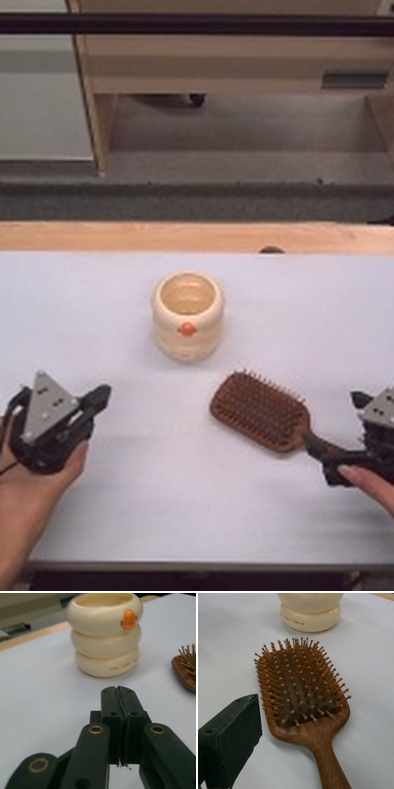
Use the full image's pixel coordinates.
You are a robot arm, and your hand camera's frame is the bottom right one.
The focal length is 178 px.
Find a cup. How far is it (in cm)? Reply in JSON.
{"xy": [310, 608], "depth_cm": 25.6}
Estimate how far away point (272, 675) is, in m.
0.195
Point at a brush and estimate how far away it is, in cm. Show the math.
Pixel: (302, 687)
Edge pixels: (267, 723), (349, 707)
Apparent size = √((349 − 267)² + (723 − 707)²) = 84 px
True size ≈ 8.1 cm
Distance from the camera = focal length × true size ÷ apparent size = 178 × 8.1 ÷ 84 = 17.2 cm
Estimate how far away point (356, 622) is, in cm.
31.7
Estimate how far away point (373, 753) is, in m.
0.164
